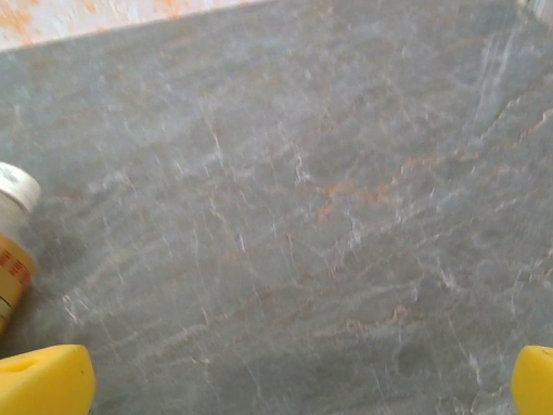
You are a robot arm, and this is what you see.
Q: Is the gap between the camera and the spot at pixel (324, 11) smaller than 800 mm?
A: Yes
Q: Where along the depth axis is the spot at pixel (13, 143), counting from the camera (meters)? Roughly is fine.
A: Looks like 0.32 m.
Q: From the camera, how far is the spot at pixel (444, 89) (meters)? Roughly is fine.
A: 0.29 m.
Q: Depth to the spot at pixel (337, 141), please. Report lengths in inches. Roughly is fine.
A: Approximately 11 in.
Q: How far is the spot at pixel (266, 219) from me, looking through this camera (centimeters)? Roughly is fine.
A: 24 cm.
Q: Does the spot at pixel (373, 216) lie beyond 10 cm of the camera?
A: Yes
